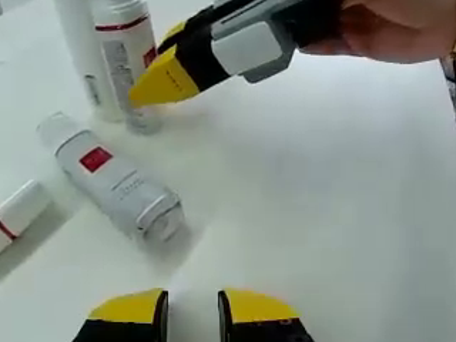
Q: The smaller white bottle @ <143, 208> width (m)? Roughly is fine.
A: 0.03 metres
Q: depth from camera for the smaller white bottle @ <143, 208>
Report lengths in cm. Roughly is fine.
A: 13 centimetres
